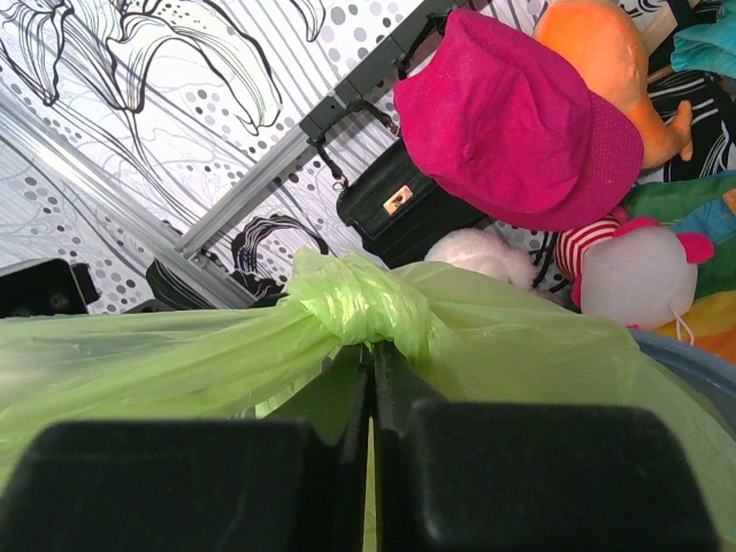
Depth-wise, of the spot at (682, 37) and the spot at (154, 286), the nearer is the spot at (682, 37).
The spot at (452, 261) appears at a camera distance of 53 cm.
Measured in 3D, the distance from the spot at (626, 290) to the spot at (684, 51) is 24 cm.
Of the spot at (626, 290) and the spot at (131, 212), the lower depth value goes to the spot at (626, 290).
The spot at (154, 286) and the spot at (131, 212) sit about 13 cm from each other.
